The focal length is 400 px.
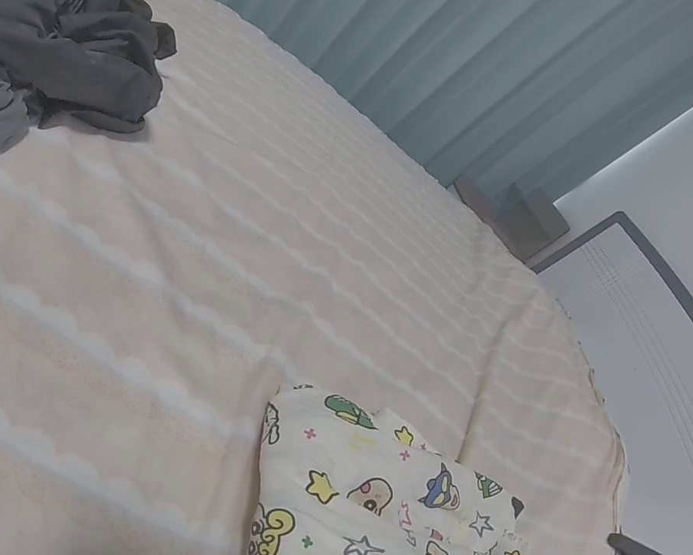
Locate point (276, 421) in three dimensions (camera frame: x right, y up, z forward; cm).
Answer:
(-4.6, -9.5, 25.2)

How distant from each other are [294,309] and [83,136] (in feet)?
0.871

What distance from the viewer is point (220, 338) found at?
0.298 meters

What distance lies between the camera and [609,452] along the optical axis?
673 mm

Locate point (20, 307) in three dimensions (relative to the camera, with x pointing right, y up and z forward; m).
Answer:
(-0.199, -0.006, 0.201)

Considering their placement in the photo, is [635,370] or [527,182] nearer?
[635,370]

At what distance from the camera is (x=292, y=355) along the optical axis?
34.2 centimetres

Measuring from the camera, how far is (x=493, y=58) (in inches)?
56.53

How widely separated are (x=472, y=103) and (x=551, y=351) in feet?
3.650

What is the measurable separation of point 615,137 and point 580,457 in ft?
5.005

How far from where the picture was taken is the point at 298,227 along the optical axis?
0.497m

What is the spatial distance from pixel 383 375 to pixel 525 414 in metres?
0.370

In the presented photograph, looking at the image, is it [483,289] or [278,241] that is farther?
[483,289]

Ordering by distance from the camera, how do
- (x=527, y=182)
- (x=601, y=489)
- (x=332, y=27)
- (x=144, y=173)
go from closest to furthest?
1. (x=144, y=173)
2. (x=601, y=489)
3. (x=332, y=27)
4. (x=527, y=182)

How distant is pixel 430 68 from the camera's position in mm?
1468

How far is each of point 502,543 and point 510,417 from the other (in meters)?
0.284

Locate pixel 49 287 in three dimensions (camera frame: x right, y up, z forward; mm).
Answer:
(-193, 4, 224)

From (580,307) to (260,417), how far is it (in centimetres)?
132.0

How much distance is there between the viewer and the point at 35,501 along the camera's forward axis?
140 mm

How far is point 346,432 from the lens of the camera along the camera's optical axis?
0.259 m

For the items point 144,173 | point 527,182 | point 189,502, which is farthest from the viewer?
point 527,182

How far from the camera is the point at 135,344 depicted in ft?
0.797

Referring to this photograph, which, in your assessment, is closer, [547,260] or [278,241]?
[278,241]
